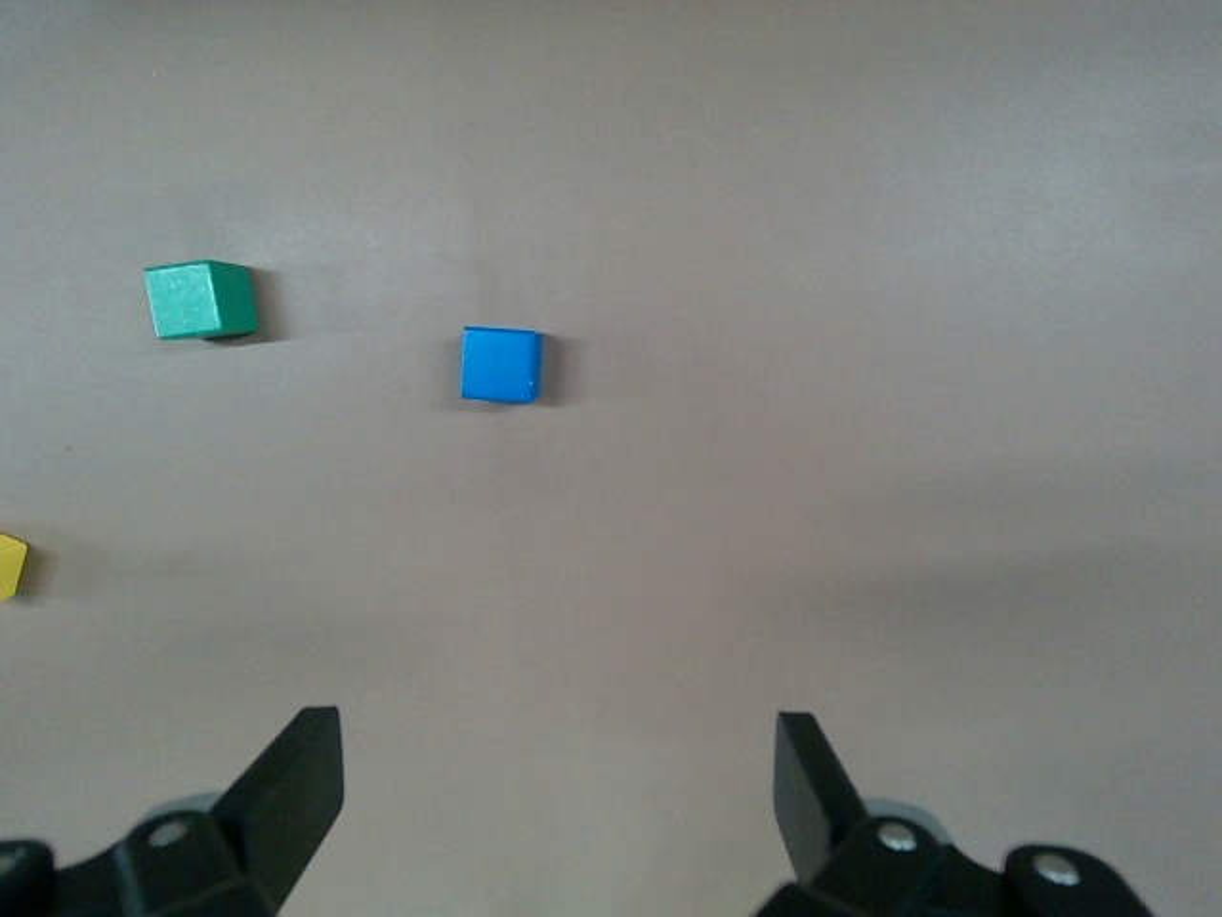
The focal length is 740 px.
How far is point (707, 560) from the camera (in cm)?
57.1
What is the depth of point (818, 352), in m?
0.543
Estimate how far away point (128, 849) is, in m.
0.104
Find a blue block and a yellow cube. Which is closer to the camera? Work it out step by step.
Blue block: at (503, 358), depth: about 50.3 cm
Yellow cube: at (14, 549), depth: about 58.4 cm
Comparison: 50.3 < 58.4
Closer to the camera: blue block
